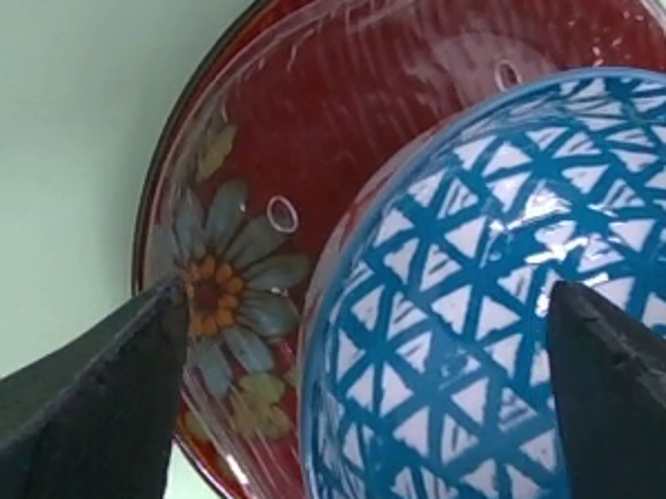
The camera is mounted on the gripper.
Q: depth from camera for point (96, 286)
(in meters)
A: 0.199 metres.
Q: depth from camera for point (477, 368)
(in meters)
A: 0.213 metres.
Q: depth from camera for point (67, 183)
(in meters)
A: 0.192 metres.
Q: depth from camera for point (230, 475)
(in meters)
A: 0.199 metres.
Q: depth from camera for point (653, 384)
(in meters)
A: 0.097 metres.
Q: depth from camera for point (185, 41)
(in meters)
A: 0.194 metres.
